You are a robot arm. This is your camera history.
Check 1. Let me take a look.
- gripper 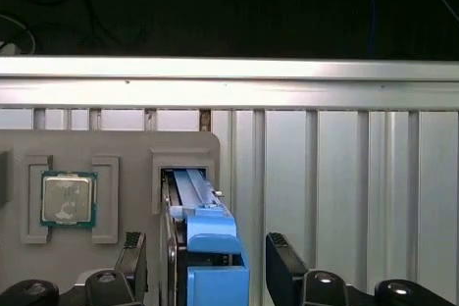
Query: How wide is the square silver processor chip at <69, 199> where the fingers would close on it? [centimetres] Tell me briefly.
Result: Probably around 3.6 centimetres.
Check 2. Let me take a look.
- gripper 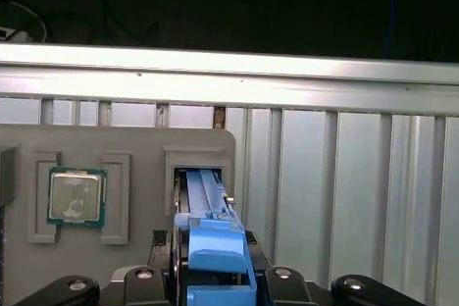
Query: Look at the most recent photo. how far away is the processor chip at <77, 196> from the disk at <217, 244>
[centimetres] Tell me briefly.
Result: Around 15.5 centimetres, point to point.
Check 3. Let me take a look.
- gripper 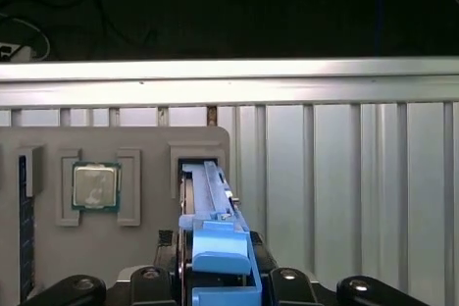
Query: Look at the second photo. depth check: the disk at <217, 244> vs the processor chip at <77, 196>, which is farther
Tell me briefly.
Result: The processor chip.
